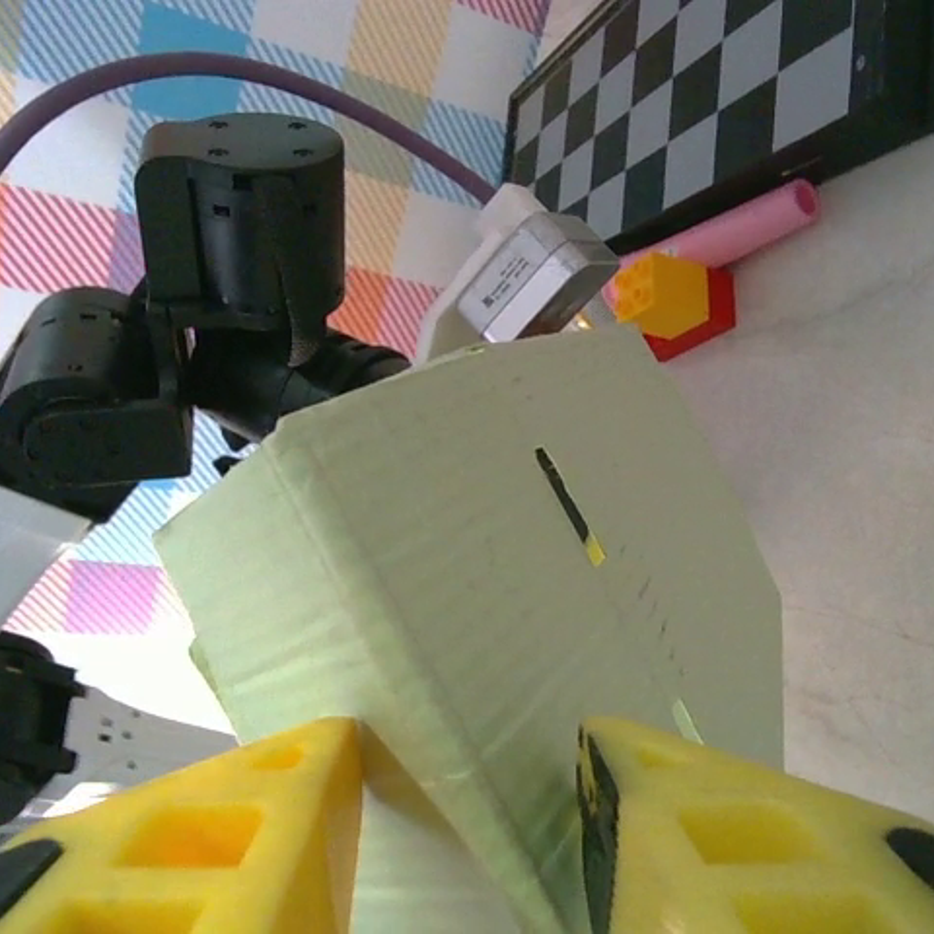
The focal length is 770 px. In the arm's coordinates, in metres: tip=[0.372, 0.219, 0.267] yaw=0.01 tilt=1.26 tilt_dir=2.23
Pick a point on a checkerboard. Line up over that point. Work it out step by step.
Checkerboard: at (672, 111)
Going straight down, the gripper lands: right of the picture
Gap right in the picture ≈ -0.140 m
Gap up in the picture ≈ 0.351 m
Picture right, in the arm's axes = (cos(yaw), sin(yaw)) = (cos(0.01), sin(0.01)) = (1.000, 0.010)
Picture up, in the arm's axes = (-sin(yaw), cos(yaw)) = (-0.010, 1.000)
Move = gap right × picture right + gap up × picture up = -0.140 × (1.000, 0.010) + 0.351 × (-0.010, 1.000) = (-0.144, 0.350) m
Target = tip + move = (0.372, 0.219) + (-0.144, 0.350) = (0.228, 0.569) m
Distance to move = √((-0.144)² + 0.350²) = 0.378 m
Lined up to begin with (within 0.02 m)? 0.378 ≥ 0.02, so no
